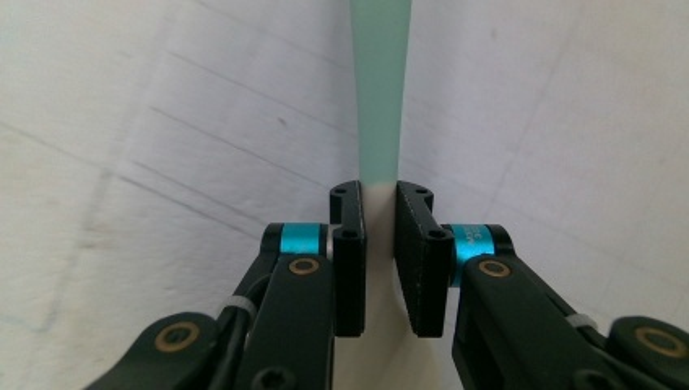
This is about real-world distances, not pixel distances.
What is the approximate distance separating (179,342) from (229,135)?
8.0cm

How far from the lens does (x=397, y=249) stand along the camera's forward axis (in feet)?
0.32

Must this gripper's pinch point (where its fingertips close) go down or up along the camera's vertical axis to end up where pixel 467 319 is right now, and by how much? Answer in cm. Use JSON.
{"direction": "down", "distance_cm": 1.7}

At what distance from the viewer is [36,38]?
12.1 cm

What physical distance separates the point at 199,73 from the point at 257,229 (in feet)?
0.19

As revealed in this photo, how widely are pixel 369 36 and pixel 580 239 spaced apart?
0.320 feet

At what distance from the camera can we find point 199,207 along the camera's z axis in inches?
4.81

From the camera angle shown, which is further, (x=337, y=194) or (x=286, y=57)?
(x=286, y=57)

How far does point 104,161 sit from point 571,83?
0.16 metres

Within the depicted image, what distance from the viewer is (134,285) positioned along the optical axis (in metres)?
0.12

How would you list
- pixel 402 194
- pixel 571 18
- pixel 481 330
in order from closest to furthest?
pixel 481 330, pixel 402 194, pixel 571 18

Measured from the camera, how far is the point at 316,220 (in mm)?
121

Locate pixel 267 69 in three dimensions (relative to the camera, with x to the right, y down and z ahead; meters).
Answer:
(-0.026, -0.043, 0.119)

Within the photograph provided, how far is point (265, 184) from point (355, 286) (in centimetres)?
5.9

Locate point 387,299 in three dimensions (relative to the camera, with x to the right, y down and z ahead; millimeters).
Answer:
(13, 31, 106)

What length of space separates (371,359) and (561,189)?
0.09 meters

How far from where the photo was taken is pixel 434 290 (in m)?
0.07

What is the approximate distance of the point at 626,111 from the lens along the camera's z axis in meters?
0.12

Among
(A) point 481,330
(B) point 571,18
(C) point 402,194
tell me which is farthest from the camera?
(B) point 571,18

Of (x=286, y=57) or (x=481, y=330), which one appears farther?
(x=286, y=57)

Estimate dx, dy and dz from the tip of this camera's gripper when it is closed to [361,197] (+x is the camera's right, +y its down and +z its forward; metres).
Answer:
(-0.005, -0.007, -0.017)

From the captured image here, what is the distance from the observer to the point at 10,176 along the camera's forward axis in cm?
12.3

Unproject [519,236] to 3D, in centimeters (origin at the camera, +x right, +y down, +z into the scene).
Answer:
(5.9, 1.4, 12.0)

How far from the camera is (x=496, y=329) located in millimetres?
55

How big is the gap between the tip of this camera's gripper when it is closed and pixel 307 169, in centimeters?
2.8

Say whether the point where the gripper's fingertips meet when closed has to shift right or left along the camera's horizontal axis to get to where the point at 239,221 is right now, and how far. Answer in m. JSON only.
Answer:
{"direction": "left", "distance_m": 0.046}

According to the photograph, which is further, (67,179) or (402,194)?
(67,179)
